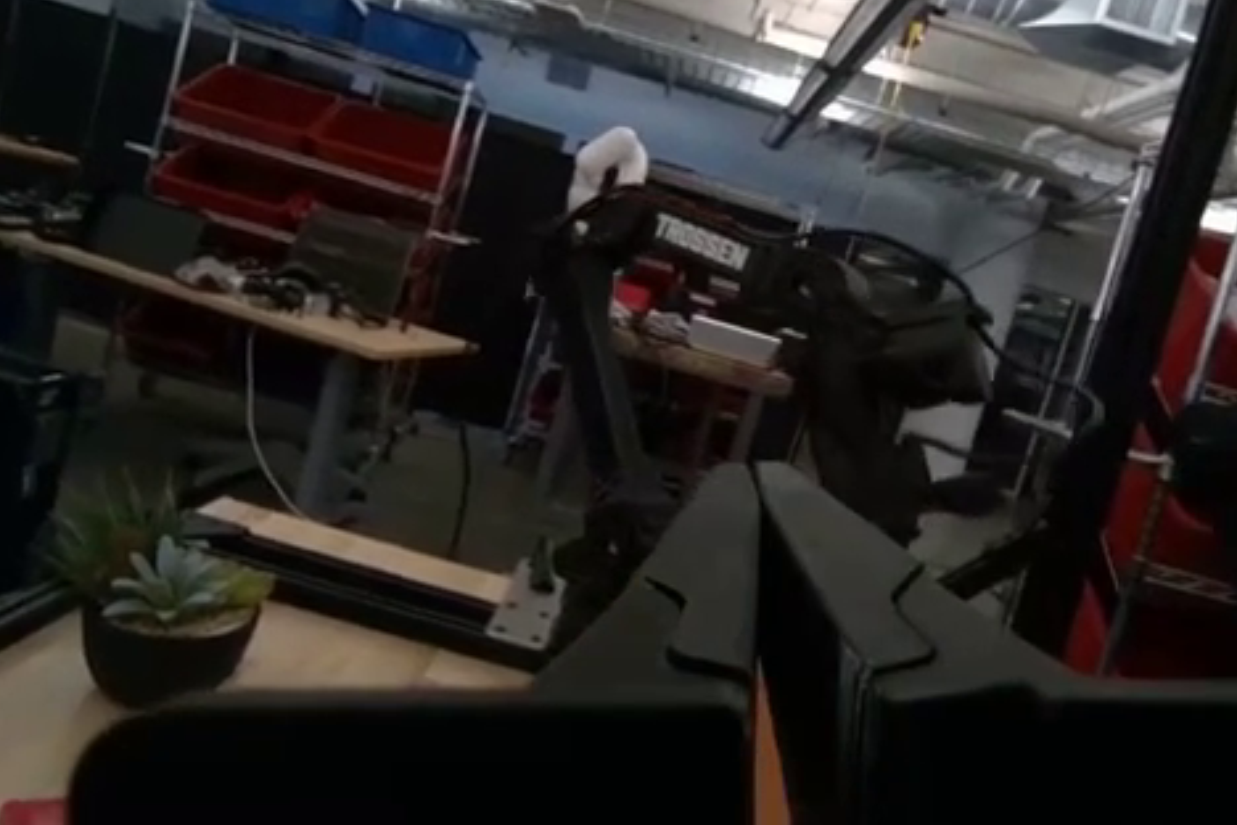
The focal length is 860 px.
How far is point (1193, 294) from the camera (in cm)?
156.4
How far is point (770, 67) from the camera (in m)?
4.496
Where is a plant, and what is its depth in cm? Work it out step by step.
Position in the image: (183, 588)
Edges: (173, 630), (204, 554)
Size in pixels = √((204 - 173)² + (630 - 554)²) = 82 px
Real size ≈ 4.6 cm
Depth = focal length × real size / size in pixels = 860 × 4.6 / 82 = 48.2 cm
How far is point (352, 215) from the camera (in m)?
3.149
